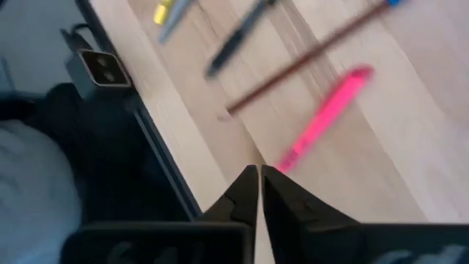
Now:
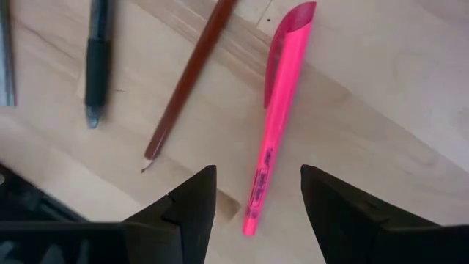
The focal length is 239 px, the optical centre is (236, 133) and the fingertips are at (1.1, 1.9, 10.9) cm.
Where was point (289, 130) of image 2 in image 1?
[324, 136]
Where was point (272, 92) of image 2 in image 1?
[323, 109]
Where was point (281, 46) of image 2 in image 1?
[343, 83]
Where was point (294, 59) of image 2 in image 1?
[347, 95]
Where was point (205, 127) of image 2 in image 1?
[272, 110]
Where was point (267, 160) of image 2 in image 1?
[303, 145]
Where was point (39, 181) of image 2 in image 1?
[144, 95]
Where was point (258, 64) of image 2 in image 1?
[323, 87]
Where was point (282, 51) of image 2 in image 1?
[341, 87]
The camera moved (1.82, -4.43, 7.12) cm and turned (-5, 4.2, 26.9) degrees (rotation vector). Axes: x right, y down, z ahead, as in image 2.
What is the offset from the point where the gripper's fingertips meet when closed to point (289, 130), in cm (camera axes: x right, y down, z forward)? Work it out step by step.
Same point in image 1: (324, 136)
Lens distortion: small
Corrected for the turn = (324, 136) rotated by (5, -4.2, -26.9) degrees = (293, 80)
Disparity in y = 80 − 130 = -50 px
Pixels from centre = 80 − 133 = -53 px
Depth = (focal length × move down − pixels from centre × move ahead) / disparity = (239 × (-4.43) − (-53) × 7.12) / (-50) = (-1058.77 − (-377.36)) / (-50) = -681.41 / (-50) = 13.6 cm
Right of the camera = (x − centre x) × depth / focal length = (289 − 236) × 13.6 / 239 = 3.0 cm
Down from the camera = (y − centre y) × depth / focal length = (130 − 133) × 13.6 / 239 = -0.2 cm
Offset = (right, down, depth) − fingertips = (3.0, -0.2, 13.6) − (1.1, 1.9, 10.9) = (1.9, -2.1, 2.7) cm
Between the fingers? no
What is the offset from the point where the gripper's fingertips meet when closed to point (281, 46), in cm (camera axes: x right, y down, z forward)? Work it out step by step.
Same point in image 1: (343, 83)
Lens distortion: small
Corrected for the turn = (343, 83) rotated by (5, -4.2, -26.9) degrees = (287, 23)
Disparity in y = 23 − 46 = -23 px
Pixels from centre = 23 − 133 = -110 px
Depth = (focal length × move down − pixels from centre × move ahead) / disparity = (239 × (-4.43) − (-110) × 7.12) / (-23) = (-1058.77 − (-783.2)) / (-23) = -275.57 / (-23) = 12.0 cm
Right of the camera = (x − centre x) × depth / focal length = (281 − 236) × 12.0 / 239 = 2.3 cm
Down from the camera = (y − centre y) × depth / focal length = (46 − 133) × 12.0 / 239 = -4.4 cm
Offset = (right, down, depth) − fingertips = (2.3, -4.4, 12.0) − (1.1, 1.9, 10.9) = (1.2, -6.3, 1.1) cm
Between the fingers? no
